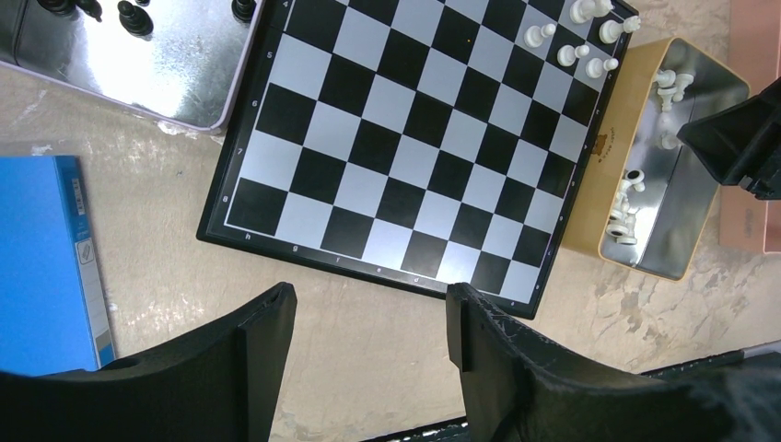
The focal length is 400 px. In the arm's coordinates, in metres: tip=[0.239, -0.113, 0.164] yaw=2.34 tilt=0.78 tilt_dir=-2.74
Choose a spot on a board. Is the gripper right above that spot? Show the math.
Board: pixel (413, 128)
Going straight down, the gripper lands at: (319, 239)
Error right in the picture ≈ 0.069 m
Error up in the picture ≈ 0.078 m
Picture right, in the arm's axes = (cos(yaw), sin(yaw)) = (cos(2.34), sin(2.34)) = (-0.696, 0.718)
Picture up, in the arm's axes = (-sin(yaw), cos(yaw)) = (-0.718, -0.696)
Move = error right · picture right + error up · picture up = 0.069 · (-0.696, 0.718) + 0.078 · (-0.718, -0.696) = (-0.104, -0.005) m
Goal = tip + move = (0.239, -0.113) + (-0.104, -0.005) = (0.135, -0.118) m
Length of the move = √((-0.104)² + (-0.005)²) = 0.104 m
Lined up (within 0.02 m)? 0.104 ≥ 0.02, so no
